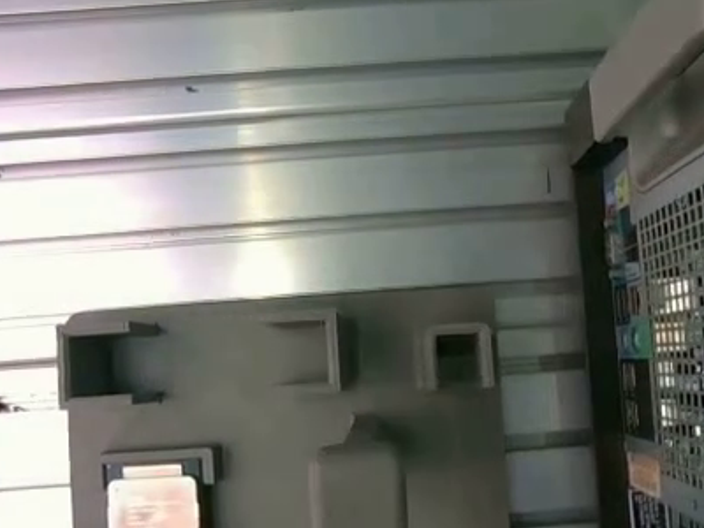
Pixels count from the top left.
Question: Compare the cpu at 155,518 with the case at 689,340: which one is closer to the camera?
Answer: That's the case.

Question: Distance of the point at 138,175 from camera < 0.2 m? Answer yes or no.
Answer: No.

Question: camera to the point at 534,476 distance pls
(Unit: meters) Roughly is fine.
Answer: About 0.34 m.

